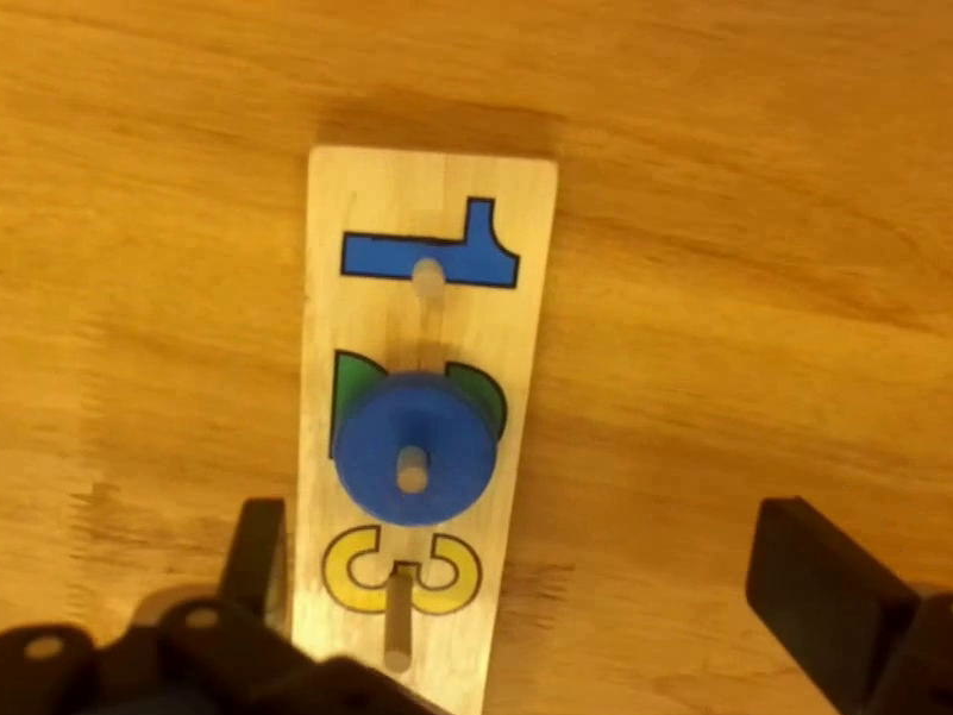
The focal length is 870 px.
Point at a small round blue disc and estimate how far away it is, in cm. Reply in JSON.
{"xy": [417, 414], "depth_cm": 19.7}
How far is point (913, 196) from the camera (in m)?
0.197
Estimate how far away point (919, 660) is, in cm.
9.9
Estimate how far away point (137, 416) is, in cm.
22.7
